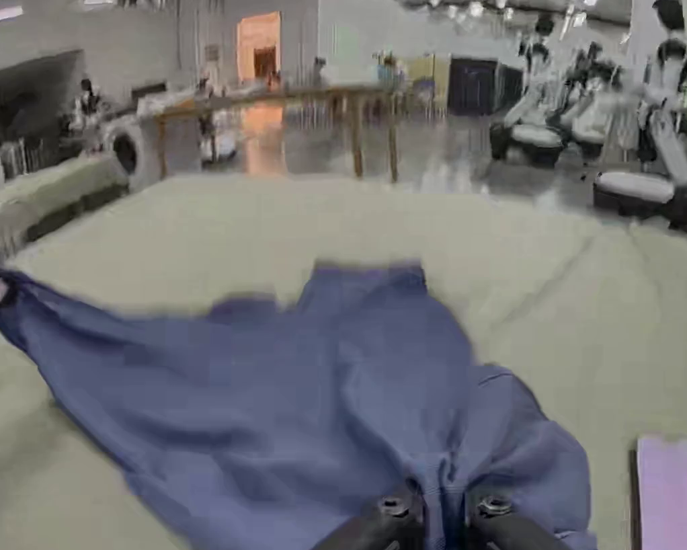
Prompt: how far away is point 273,204 from point 604,367
Report lengths in inches. Answer in JSON.
Response: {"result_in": 32.7}

Prompt: Do you think point 604,367 or point 644,502 is closer to the camera? Answer in JSON.
Response: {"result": "point 644,502"}

Prompt: Compute the depth of point 120,285 in camera coordinates. Report lengths in inches. Answer in JSON.
Response: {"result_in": 25.7}

Prompt: How far is point 120,285 to point 266,349? Report lengths in inches. Answer in JSON.
Response: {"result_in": 16.6}

Prompt: Point 511,300 is how far from the camera? Report lengths in inches. Answer in JSON.
Response: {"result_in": 19.1}

